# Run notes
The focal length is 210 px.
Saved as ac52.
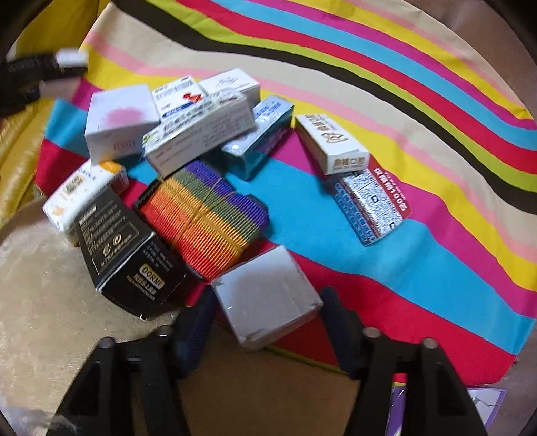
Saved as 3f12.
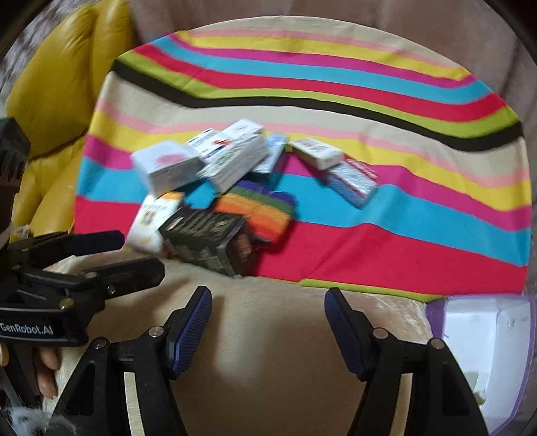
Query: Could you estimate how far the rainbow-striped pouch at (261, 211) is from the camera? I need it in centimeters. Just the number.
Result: 19.1
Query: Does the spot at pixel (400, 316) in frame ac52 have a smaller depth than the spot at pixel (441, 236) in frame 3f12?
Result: yes
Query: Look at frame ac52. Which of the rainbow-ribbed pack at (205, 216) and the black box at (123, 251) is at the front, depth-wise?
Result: black box
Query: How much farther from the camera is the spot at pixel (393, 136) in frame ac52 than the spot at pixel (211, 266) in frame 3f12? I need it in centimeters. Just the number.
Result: 2.8
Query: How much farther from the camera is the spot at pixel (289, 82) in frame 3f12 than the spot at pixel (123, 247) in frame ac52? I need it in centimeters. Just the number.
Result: 32.3
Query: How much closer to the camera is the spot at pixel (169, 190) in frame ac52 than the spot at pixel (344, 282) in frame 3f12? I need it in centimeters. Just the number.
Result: 6.0
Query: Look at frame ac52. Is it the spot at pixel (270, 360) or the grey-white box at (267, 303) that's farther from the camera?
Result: spot at pixel (270, 360)
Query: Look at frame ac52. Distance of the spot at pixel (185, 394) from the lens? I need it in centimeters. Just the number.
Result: 10.0
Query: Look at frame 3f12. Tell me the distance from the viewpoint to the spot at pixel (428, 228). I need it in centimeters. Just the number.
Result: 20.7
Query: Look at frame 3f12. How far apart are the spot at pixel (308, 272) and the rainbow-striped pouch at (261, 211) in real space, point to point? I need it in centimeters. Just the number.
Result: 7.1
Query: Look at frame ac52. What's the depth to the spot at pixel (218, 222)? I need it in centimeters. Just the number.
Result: 11.4
